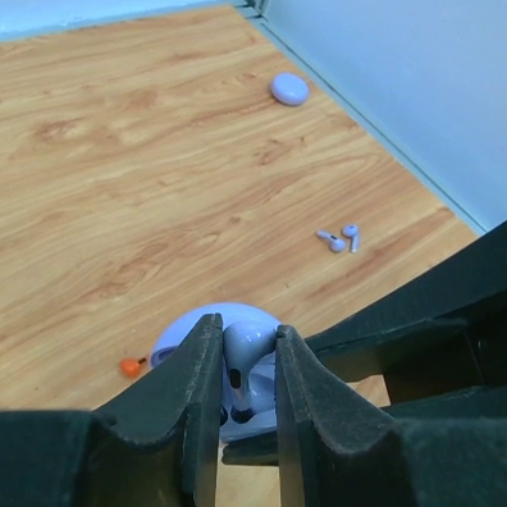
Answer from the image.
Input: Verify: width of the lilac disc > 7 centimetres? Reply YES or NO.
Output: NO.
